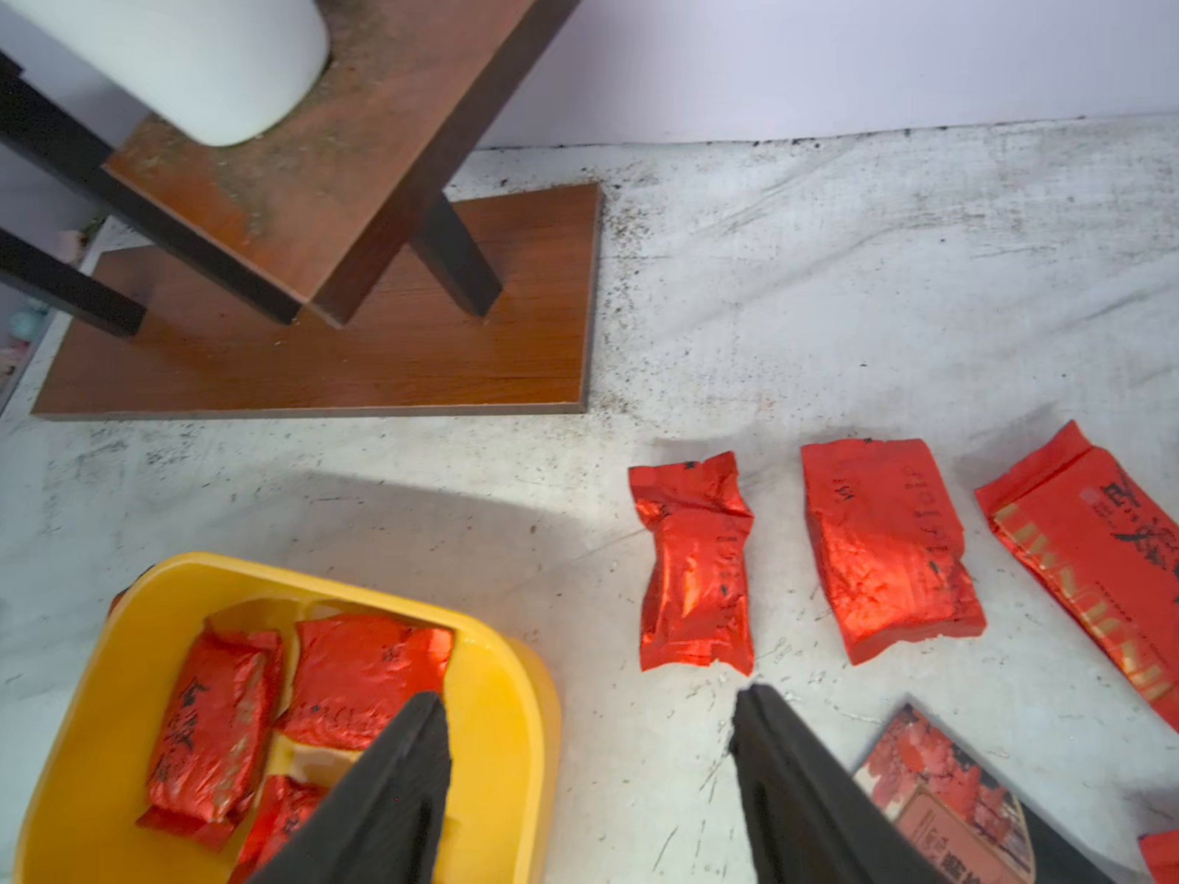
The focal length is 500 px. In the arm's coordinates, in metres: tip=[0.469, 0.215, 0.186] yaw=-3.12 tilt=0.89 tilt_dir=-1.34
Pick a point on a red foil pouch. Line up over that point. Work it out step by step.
Red foil pouch: pixel (1172, 621)
Spot straight below the gripper: (674, 682)
Error right in the picture ≈ 0.200 m
Error up in the picture ≈ 0.023 m
Picture right, in the arm's axes = (cos(yaw), sin(yaw)) = (cos(-3.12), sin(-3.12)) = (-1.000, -0.022)
Picture up, in the arm's axes = (-sin(yaw), cos(yaw)) = (0.022, -1.000)
Move = error right * picture right + error up * picture up = 0.200 * (-1.000, -0.022) + 0.023 * (0.022, -1.000) = (-0.199, -0.027) m
New position = tip + move = (0.469, 0.215) + (-0.199, -0.027) = (0.270, 0.188) m
Length of the move = sqrt((-0.199)^2 + (-0.027)^2) = 0.201 m
Lined up to begin with (within 0.02 m)? 0.201 >= 0.02, so no
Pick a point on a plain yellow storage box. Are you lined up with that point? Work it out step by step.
Plain yellow storage box: pixel (82, 839)
Spot straight below the gripper: (674, 682)
Error right in the picture ≈ -0.288 m
Error up in the picture ≈ -0.069 m
Picture right, in the arm's axes = (cos(yaw), sin(yaw)) = (cos(-3.12), sin(-3.12)) = (-1.000, -0.022)
Picture up, in the arm's axes = (-sin(yaw), cos(yaw)) = (0.022, -1.000)
Move = error right * picture right + error up * picture up = -0.288 * (-1.000, -0.022) + (-0.069) * (0.022, -1.000) = (0.286, 0.075) m
New position = tip + move = (0.469, 0.215) + (0.286, 0.075) = (0.755, 0.290) m
Length of the move = sqrt(0.286^2 + 0.075^2) = 0.296 m
Lined up (within 0.02 m)? 0.296 >= 0.02, so no
